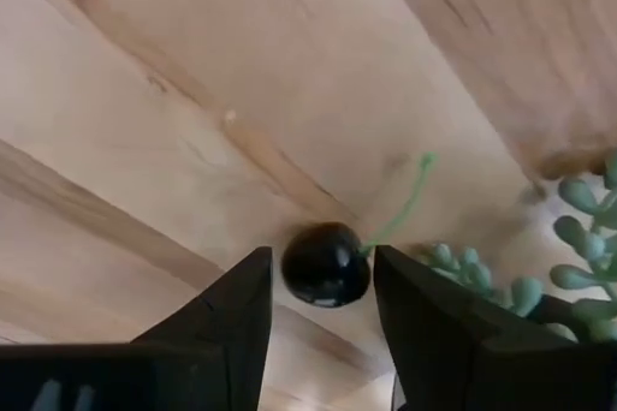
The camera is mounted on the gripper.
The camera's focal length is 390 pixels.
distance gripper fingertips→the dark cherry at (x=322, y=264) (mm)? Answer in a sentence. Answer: The dark cherry at (x=322, y=264) lies roughly 3 millimeters from the fingertips.
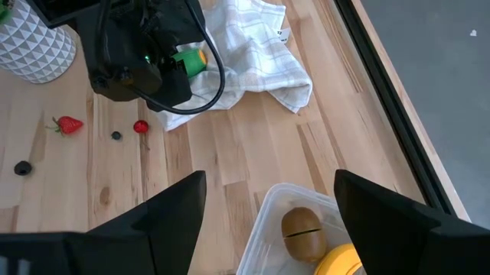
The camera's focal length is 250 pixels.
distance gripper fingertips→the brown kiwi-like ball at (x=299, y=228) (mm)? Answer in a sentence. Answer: The brown kiwi-like ball at (x=299, y=228) lies roughly 223 millimeters from the fingertips.
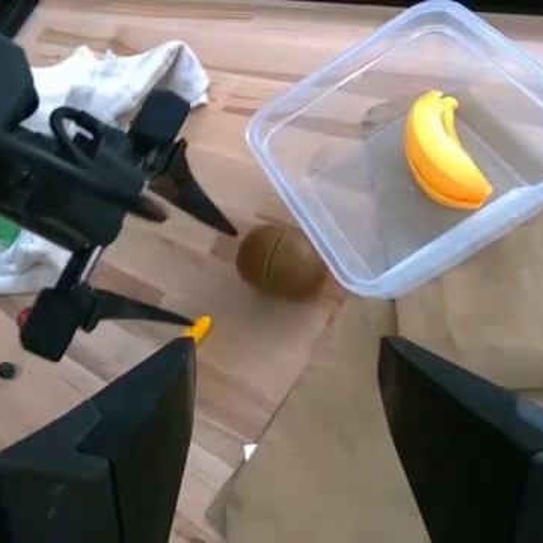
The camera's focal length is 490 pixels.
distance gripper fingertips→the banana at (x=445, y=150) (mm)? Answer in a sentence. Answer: The banana at (x=445, y=150) lies roughly 271 millimeters from the fingertips.
